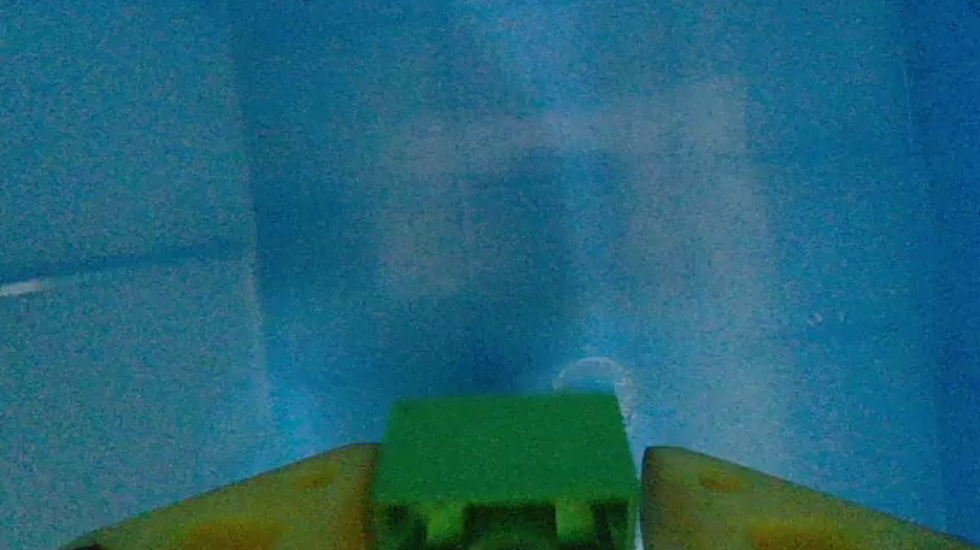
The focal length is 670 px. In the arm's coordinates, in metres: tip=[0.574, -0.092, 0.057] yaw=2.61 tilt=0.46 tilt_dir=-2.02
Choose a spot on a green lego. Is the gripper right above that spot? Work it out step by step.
Green lego: at (506, 495)
Where the gripper would land: (512, 481)
Offset right in the picture ≈ 0.001 m
Offset up in the picture ≈ 0.003 m
Picture right, in the arm's axes = (cos(yaw), sin(yaw)) = (cos(2.61), sin(2.61)) = (-0.862, 0.507)
Picture up, in the arm's axes = (-sin(yaw), cos(yaw)) = (-0.507, -0.862)
Move = offset right × picture right + offset up × picture up = 0.001 × (-0.862, 0.507) + 0.003 × (-0.507, -0.862) = (-0.002, -0.002) m
Target = tip + move = (0.574, -0.092) + (-0.002, -0.002) = (0.572, -0.094) m
Distance to move = √((-0.002)² + (-0.002)²) = 0.003 m
Lined up (within 0.02 m)? 0.003 < 0.02, so yes
